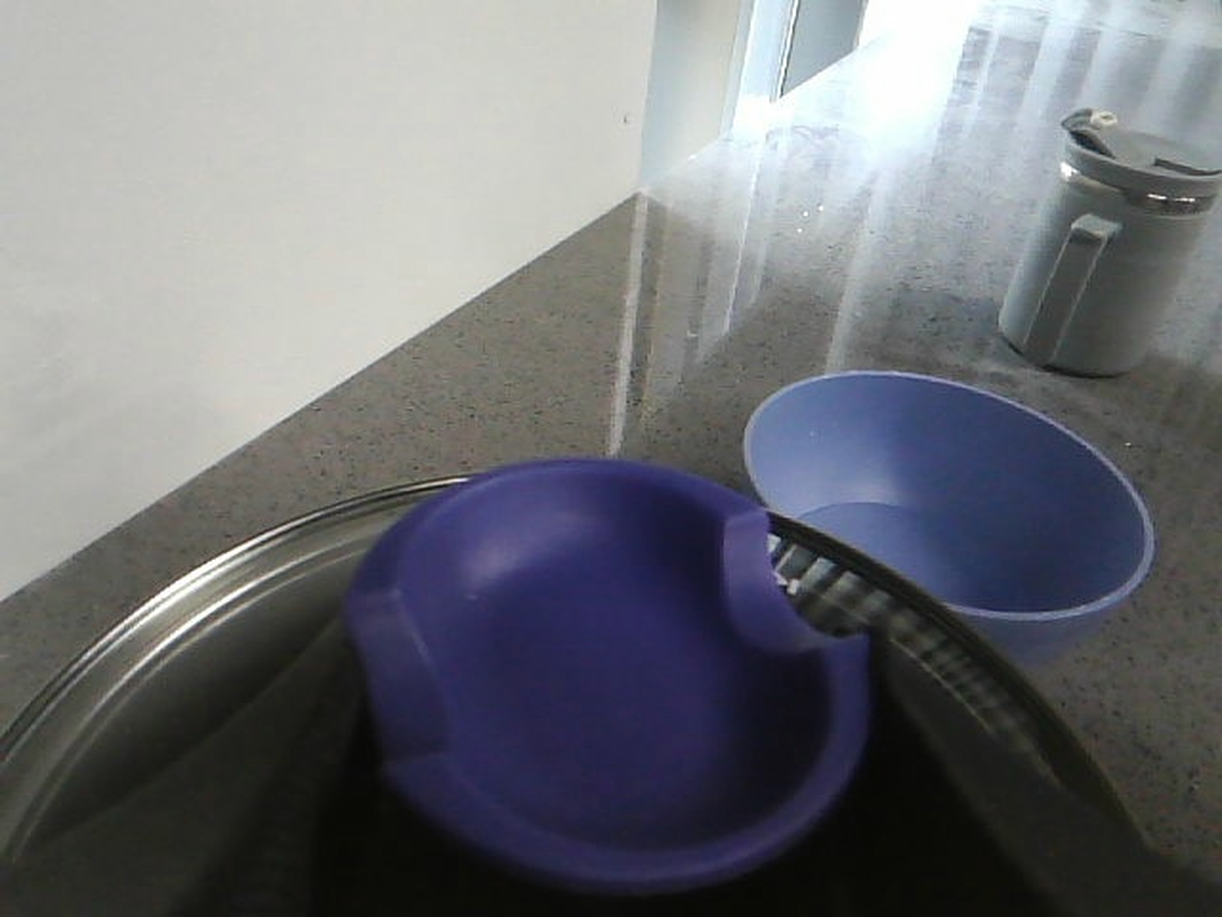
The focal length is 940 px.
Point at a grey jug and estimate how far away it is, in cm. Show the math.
Position in the image: (1127, 211)
Endpoints: (1053, 366), (1150, 134)
Span in pixels = sqrt((1150 - 1053)^2 + (366 - 134)^2) = 251 px
Physical span ≈ 14.0 cm
Depth = focal length * physical span / span in pixels = 940 * 14.0 / 251 = 52.4 cm
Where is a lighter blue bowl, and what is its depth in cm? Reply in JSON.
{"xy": [974, 495], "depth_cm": 41.7}
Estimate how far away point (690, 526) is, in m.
0.12
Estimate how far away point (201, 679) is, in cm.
16.1
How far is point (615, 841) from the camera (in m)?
0.09
